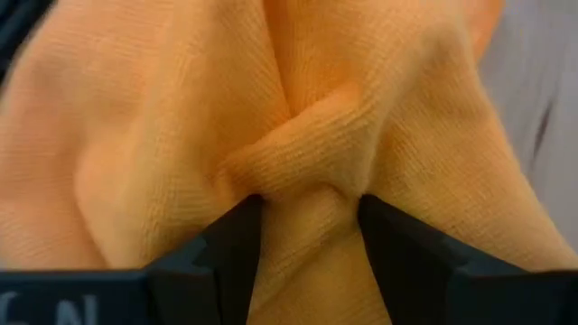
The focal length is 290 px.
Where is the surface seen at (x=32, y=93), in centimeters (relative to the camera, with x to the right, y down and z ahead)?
(-11.0, -3.0, 12.4)

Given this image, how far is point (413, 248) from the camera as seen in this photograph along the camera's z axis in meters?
0.072

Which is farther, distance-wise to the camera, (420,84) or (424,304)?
(420,84)

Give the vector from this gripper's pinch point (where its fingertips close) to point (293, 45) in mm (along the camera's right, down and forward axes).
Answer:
(-10, -62, 0)

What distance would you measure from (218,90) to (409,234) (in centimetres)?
7.7

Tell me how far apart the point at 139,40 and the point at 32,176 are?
7.2 centimetres

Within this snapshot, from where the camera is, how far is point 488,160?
99mm

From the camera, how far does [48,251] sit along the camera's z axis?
0.110m

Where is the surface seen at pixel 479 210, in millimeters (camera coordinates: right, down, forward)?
(62, 16, 96)

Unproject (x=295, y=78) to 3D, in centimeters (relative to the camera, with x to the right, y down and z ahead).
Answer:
(0.2, -3.1, 10.9)

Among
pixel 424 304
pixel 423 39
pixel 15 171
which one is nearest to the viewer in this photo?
pixel 424 304

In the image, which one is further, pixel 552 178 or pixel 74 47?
pixel 74 47

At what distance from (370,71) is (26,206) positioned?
141 mm

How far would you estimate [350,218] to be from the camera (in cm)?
10.5

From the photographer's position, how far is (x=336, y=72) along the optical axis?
0.103 metres

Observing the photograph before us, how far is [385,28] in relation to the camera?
96 millimetres

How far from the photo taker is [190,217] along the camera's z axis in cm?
9.8

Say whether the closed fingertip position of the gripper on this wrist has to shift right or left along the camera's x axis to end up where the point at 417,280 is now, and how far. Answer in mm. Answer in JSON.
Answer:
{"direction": "right", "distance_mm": 20}

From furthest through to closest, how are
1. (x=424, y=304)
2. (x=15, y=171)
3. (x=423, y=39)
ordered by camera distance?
(x=15, y=171) → (x=423, y=39) → (x=424, y=304)

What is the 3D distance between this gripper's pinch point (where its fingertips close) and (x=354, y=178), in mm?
19

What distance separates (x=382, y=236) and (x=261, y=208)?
0.042m

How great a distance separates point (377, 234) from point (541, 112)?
3.20 inches

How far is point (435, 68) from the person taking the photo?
0.334 ft

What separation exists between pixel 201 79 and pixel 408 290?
3.56 inches

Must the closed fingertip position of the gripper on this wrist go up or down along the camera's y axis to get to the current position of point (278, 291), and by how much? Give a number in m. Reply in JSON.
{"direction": "down", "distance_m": 0.026}

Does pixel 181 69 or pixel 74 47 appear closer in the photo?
pixel 181 69

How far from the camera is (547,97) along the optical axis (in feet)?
0.363
